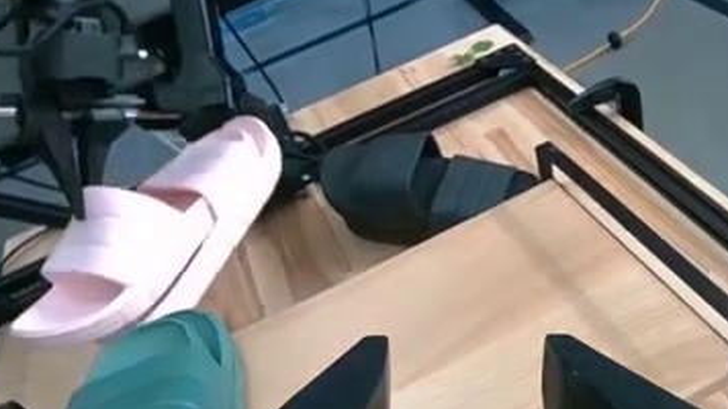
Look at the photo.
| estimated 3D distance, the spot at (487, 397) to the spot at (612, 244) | 13.4 cm |
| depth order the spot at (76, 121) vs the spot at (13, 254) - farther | the spot at (13, 254) |
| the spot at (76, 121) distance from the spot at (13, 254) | 50.0 cm |
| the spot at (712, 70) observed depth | 227.3 cm |
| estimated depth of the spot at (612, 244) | 42.0 cm |
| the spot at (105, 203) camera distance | 44.2 cm |
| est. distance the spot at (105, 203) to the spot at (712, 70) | 234.6 cm |
